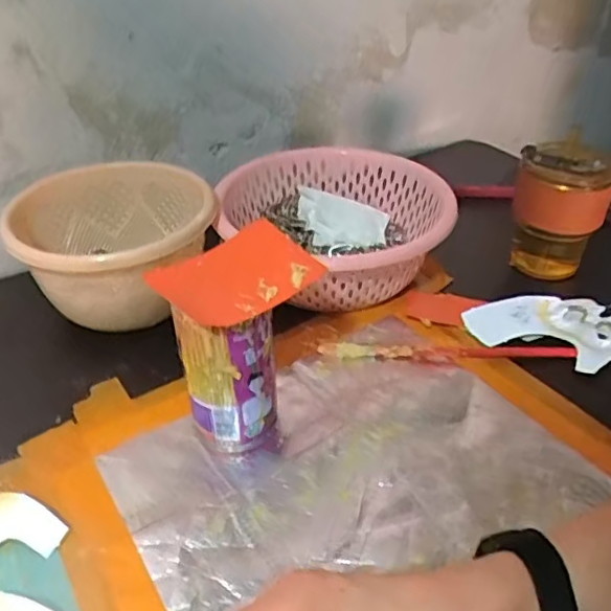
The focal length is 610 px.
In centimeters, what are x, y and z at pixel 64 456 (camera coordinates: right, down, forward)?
(-17.2, 10.8, 43.6)

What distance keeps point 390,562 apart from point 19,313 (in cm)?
41.2

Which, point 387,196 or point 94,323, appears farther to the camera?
point 387,196

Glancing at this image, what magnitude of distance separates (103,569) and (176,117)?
1.451 feet

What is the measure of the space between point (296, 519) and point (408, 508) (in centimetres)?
7.4

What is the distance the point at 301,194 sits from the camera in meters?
0.65

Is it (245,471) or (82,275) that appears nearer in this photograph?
(245,471)

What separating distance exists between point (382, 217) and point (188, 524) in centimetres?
37.6

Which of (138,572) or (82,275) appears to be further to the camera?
(82,275)

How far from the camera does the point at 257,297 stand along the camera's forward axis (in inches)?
15.54

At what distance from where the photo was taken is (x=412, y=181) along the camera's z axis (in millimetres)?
617

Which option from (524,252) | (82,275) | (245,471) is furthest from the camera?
(524,252)

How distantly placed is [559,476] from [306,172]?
0.39 metres

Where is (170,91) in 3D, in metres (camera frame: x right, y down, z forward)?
(-0.136, -0.215, 0.616)

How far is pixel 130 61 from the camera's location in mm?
587

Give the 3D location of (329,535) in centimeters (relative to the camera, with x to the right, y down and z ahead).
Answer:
(1.5, 14.7, 39.2)

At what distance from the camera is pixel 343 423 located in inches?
18.01

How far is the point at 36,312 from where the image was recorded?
1.910 ft

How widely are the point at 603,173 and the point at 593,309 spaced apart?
120 mm

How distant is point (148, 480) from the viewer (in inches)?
16.61

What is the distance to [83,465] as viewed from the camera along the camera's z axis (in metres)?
0.43

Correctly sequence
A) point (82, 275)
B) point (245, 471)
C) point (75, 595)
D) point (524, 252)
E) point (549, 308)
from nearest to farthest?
1. point (75, 595)
2. point (245, 471)
3. point (82, 275)
4. point (549, 308)
5. point (524, 252)

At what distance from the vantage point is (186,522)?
15.52 inches
